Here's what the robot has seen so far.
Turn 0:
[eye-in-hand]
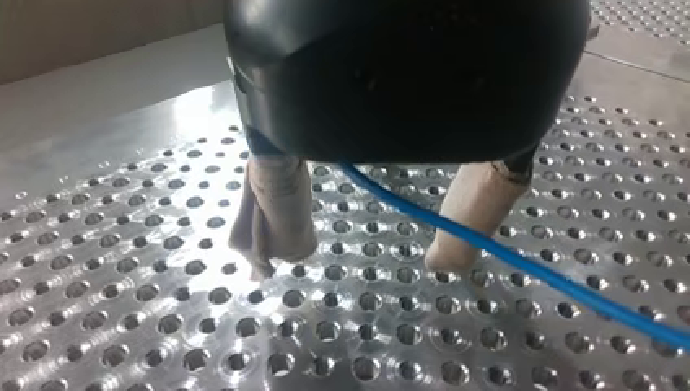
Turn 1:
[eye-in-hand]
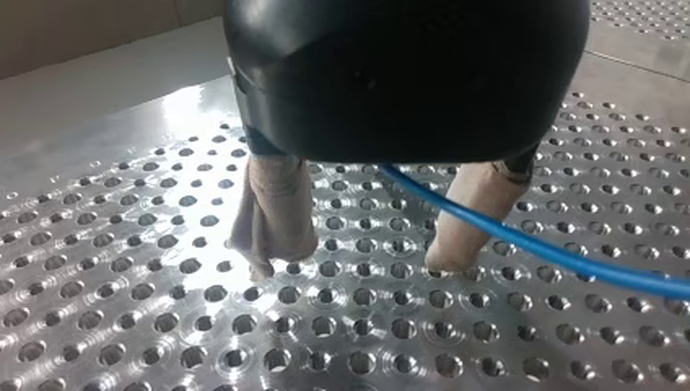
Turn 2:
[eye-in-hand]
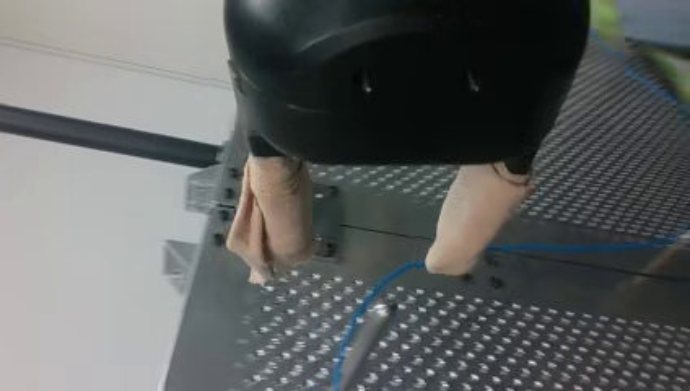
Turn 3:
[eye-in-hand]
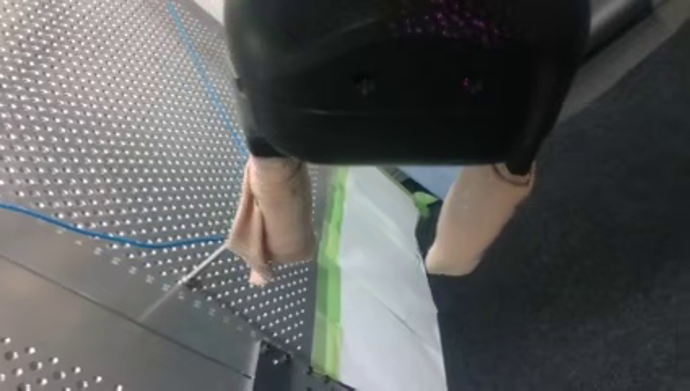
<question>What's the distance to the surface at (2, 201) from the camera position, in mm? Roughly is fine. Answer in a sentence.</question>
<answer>Relative to the camera, the surface at (2, 201) sits at a depth of 465 mm.</answer>
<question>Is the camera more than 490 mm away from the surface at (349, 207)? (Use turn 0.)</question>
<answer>Nope.</answer>
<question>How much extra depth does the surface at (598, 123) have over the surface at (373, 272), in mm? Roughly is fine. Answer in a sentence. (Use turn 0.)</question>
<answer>Along the depth axis, the surface at (598, 123) lies beyond the surface at (373, 272) by 88 mm.</answer>
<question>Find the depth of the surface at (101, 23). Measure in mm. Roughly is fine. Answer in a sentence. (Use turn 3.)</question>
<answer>Seen from the camera, the surface at (101, 23) lies at a depth of 731 mm.</answer>
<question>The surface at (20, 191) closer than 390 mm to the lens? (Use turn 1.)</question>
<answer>Yep.</answer>
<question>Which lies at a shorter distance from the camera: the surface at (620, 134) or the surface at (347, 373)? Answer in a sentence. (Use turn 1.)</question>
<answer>Between the surface at (347, 373) and the surface at (620, 134), the nearer to the camera turns out to be the surface at (347, 373).</answer>
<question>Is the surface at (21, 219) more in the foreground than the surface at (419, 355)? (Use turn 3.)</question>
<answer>Yep.</answer>
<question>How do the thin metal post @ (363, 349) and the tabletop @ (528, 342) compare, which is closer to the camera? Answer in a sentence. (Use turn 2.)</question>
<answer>Depth-wise, of the thin metal post @ (363, 349) and the tabletop @ (528, 342), the nearer is the thin metal post.</answer>
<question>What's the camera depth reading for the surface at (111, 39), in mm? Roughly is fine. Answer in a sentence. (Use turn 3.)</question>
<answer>The estimated depth of the surface at (111, 39) from the camera is 727 mm.</answer>
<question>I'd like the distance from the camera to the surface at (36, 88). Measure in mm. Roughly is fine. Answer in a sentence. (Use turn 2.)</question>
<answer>The photo places the surface at (36, 88) at a depth of 1482 mm.</answer>
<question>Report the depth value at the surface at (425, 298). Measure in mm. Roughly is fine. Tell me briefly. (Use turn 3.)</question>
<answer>The surface at (425, 298) sits 1009 mm from the camera.</answer>
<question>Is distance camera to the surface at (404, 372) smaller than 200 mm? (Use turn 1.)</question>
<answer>Yep.</answer>
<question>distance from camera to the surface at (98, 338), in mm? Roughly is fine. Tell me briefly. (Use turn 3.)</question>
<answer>The surface at (98, 338) sits 458 mm from the camera.</answer>
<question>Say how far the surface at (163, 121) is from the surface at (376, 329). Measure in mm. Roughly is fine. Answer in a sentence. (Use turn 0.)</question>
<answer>The distance of the surface at (163, 121) from the surface at (376, 329) is about 199 mm.</answer>
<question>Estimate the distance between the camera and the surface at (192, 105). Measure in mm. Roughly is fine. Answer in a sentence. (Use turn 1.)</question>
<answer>Along the camera's viewing axis, the surface at (192, 105) is 312 mm out.</answer>
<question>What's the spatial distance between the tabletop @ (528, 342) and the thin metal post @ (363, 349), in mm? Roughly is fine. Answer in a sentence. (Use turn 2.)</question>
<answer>A string stretched from the tabletop @ (528, 342) to the thin metal post @ (363, 349) would measure 248 mm.</answer>
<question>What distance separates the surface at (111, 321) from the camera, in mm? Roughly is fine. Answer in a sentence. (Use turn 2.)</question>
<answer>Along the camera's viewing axis, the surface at (111, 321) is 1084 mm out.</answer>
